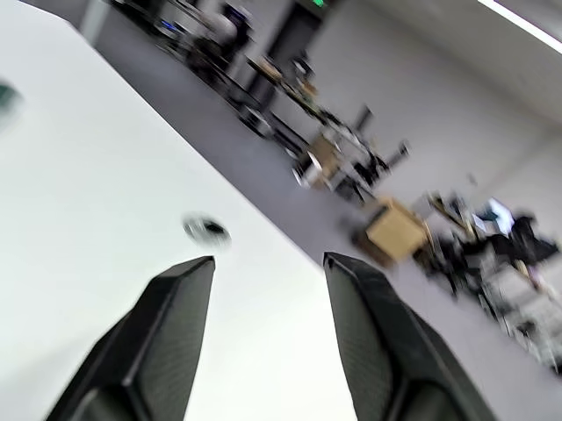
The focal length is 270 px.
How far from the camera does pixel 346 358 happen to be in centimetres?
7.6

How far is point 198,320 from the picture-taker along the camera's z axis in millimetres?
87

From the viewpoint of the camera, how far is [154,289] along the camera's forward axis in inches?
2.76

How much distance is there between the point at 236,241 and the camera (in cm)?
33.5

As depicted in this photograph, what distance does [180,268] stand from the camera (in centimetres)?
8.4

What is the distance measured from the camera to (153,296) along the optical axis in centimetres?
6.7

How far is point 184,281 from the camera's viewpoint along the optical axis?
7.6 cm

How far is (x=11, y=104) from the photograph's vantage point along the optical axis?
0.948 feet

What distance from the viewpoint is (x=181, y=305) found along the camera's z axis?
0.07m
